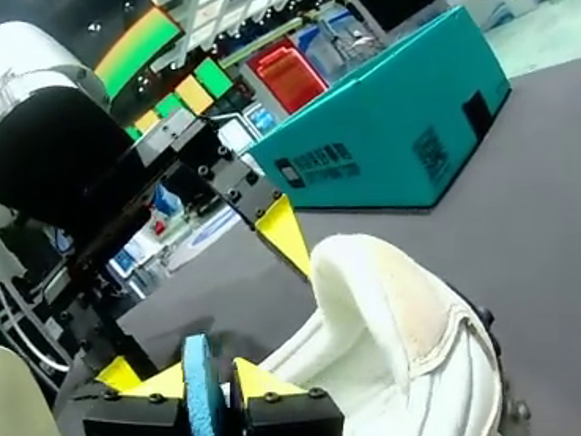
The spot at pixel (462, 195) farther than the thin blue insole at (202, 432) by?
22.3 centimeters
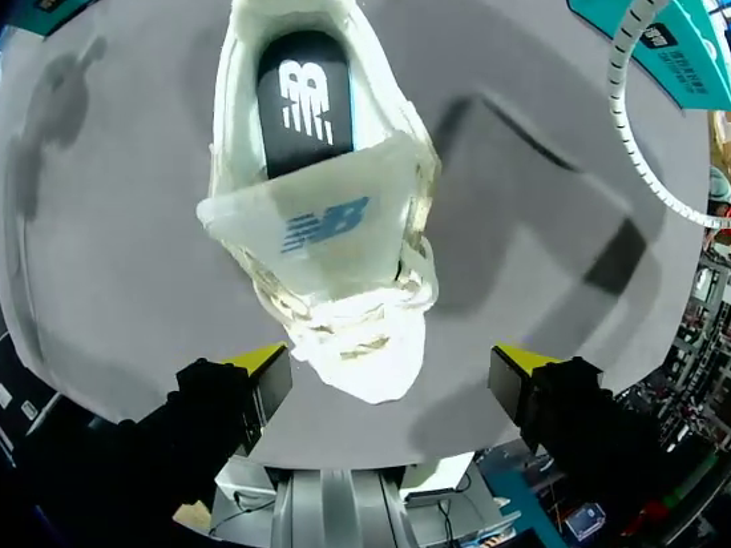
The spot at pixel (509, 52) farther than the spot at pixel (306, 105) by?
2.5 centimeters
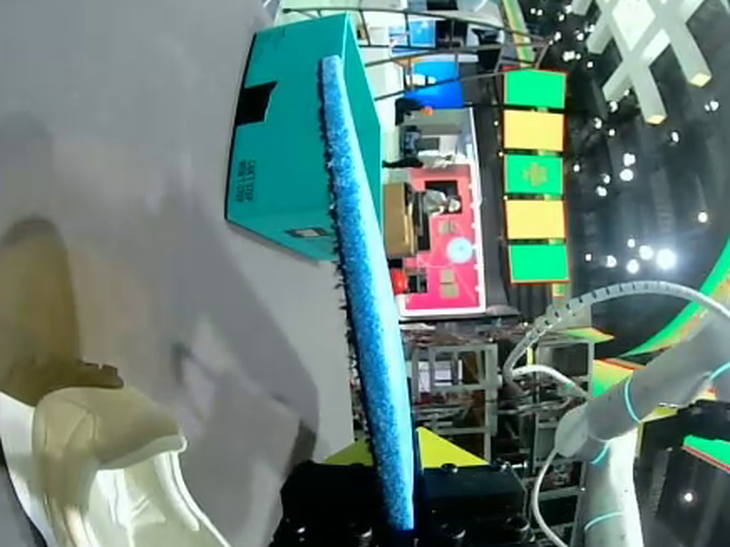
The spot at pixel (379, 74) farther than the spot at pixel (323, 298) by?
365.8 centimeters
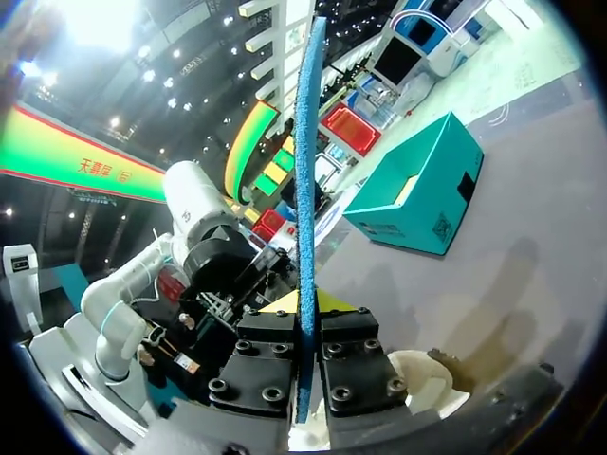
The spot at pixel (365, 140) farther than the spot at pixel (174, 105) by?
299.5 centimeters
